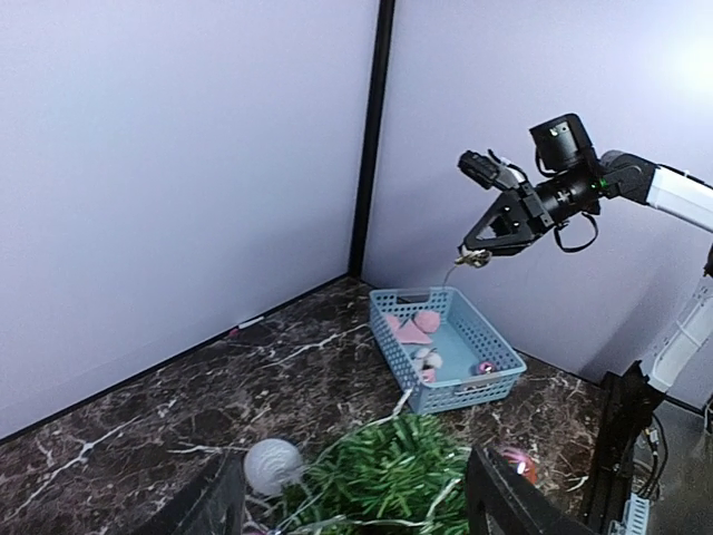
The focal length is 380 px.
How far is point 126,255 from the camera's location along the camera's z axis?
542 mm

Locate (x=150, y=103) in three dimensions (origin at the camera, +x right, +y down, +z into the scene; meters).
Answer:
(-0.293, -0.248, 0.484)

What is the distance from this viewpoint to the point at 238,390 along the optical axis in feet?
1.99

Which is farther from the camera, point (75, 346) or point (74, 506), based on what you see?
point (75, 346)

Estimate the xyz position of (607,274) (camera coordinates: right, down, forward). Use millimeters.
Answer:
(549, 12, 678)

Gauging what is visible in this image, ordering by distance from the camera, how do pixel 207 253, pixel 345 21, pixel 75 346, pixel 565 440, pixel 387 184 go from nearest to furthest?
pixel 75 346
pixel 565 440
pixel 207 253
pixel 345 21
pixel 387 184

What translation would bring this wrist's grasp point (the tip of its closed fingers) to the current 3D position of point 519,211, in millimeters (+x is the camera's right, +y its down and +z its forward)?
(196, -120, 314)

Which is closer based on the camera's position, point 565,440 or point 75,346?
point 75,346

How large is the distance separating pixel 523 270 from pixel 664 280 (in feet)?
1.08

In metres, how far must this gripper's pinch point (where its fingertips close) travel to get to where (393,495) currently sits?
0.13

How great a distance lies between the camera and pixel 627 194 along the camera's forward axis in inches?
14.80

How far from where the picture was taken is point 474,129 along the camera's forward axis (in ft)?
2.56

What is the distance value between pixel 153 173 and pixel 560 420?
2.684 feet

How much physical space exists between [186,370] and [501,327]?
0.71 meters

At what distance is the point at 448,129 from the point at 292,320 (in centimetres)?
55.4

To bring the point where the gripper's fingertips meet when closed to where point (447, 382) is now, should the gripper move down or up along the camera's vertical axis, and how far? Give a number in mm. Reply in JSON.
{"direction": "down", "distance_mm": 120}

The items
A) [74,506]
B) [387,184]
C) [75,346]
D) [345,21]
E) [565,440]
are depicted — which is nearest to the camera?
[74,506]

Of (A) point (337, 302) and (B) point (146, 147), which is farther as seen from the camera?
(A) point (337, 302)

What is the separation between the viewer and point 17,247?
0.39 meters

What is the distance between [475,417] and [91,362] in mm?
662

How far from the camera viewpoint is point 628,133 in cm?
56.9

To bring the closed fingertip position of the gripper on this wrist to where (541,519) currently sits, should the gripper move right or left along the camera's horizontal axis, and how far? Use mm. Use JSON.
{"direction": "right", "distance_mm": 34}

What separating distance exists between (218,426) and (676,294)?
2.951 ft

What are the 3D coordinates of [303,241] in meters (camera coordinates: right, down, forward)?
(-0.102, -0.065, 0.889)

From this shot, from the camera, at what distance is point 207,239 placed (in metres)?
0.67

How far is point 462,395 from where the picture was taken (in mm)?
591

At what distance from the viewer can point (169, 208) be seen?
0.58 meters
